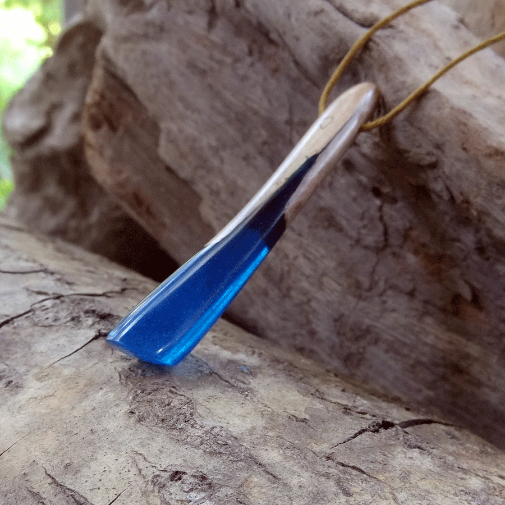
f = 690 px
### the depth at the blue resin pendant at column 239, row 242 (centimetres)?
10.5

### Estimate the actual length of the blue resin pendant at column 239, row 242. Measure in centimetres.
5.4

